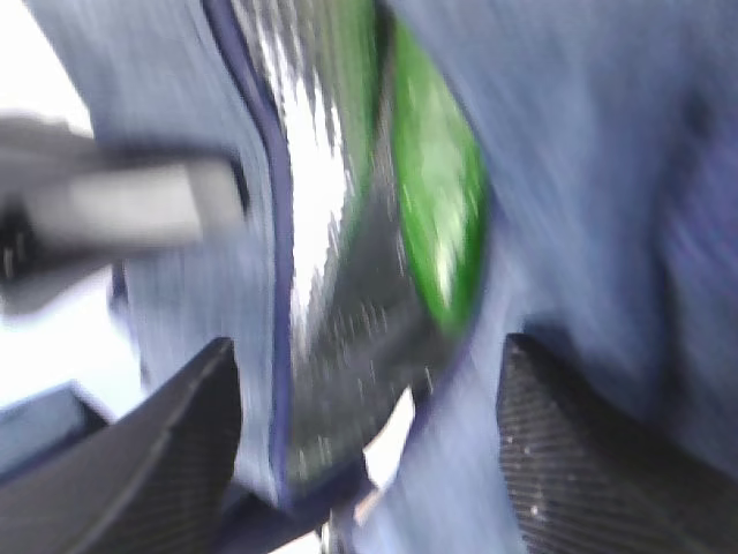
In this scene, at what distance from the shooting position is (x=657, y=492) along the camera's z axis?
6.7cm

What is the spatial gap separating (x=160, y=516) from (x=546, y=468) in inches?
2.37

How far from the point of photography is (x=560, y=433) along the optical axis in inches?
3.45

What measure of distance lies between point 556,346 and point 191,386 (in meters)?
0.07

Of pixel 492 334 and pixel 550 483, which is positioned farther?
pixel 492 334

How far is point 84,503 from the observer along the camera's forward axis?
0.211 ft

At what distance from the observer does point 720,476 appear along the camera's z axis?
0.233 feet

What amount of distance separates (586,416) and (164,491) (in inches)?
2.46

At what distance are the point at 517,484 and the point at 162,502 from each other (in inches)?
2.56

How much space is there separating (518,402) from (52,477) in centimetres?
7.6

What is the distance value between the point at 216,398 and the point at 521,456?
2.25 inches

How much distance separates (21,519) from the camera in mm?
61

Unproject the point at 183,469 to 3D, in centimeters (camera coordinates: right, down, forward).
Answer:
(-2.9, 3.3, 8.9)

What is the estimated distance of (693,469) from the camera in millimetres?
73

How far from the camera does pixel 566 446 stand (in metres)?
0.09

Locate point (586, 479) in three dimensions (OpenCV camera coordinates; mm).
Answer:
(30, 31, 79)

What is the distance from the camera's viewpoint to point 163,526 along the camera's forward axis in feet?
0.26

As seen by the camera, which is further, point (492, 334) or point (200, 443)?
point (492, 334)

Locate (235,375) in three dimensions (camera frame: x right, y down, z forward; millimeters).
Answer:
(-28, 25, 117)

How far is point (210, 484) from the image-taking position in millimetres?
102
